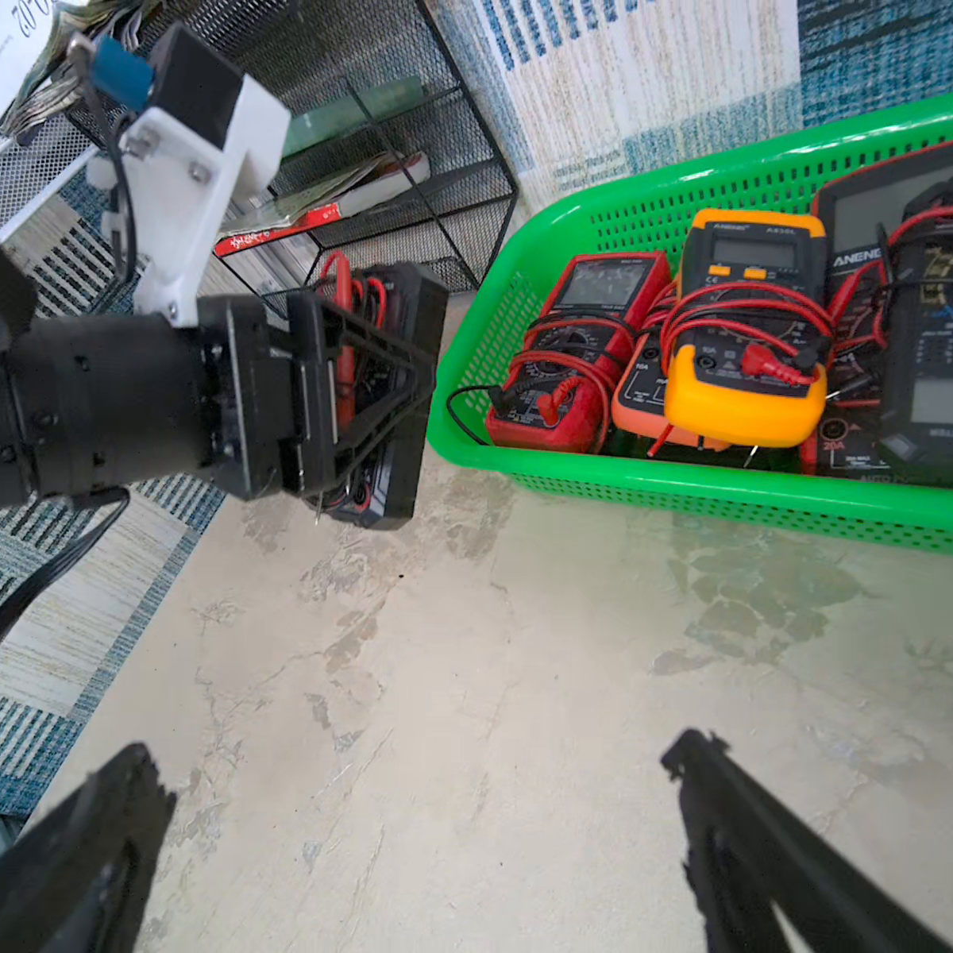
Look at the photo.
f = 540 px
Operator: The green basket at 878,514, left of the hand or right of it? Return JSON.
Robot: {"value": "right"}
Operator: The orange-and-grey ANENG handheld multimeter at 746,335, left of the hand or right of it? Return JSON.
Robot: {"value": "right"}
Operator: Distance the end effector must still advance to draw even with the green basket at 878,514, in cm? Return JSON.
Robot: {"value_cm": 13}
Operator: What's the camera's distance to the orange-and-grey ANENG handheld multimeter at 746,335, in cm? Return JSON.
Robot: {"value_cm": 27}
